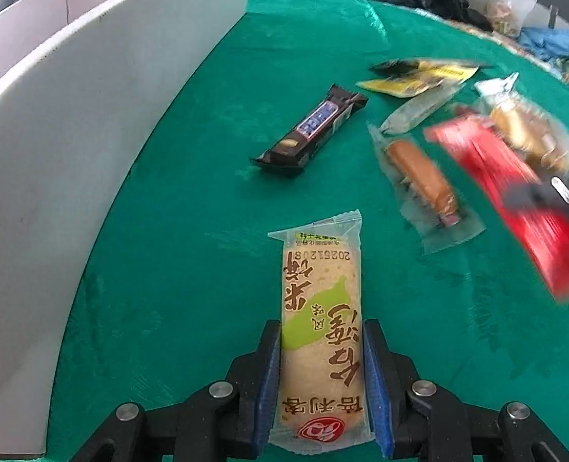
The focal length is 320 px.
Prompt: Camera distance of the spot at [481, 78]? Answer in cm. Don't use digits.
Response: Thirty-two centimetres

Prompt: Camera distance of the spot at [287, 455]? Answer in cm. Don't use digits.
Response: Ten centimetres

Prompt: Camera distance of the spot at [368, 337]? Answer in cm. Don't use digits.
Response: Ten centimetres

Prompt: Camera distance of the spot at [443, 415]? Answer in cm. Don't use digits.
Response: Six centimetres

